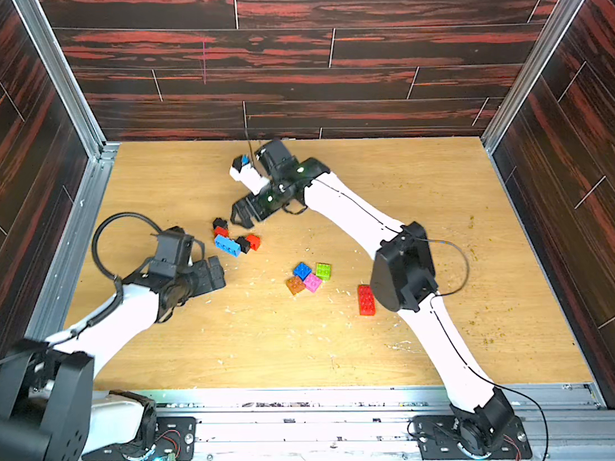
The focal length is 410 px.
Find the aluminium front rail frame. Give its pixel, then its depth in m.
(365, 436), 0.764 m
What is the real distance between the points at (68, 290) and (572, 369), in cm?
110.9
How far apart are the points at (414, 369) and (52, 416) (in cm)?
67.6
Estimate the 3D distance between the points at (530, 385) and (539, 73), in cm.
72.9
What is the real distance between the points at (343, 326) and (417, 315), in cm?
27.4
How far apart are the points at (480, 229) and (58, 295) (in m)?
1.046
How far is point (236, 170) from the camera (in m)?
0.904
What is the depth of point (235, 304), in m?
0.920
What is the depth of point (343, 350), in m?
0.861
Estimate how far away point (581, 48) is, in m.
0.890
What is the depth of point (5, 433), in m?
0.420
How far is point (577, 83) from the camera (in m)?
0.894
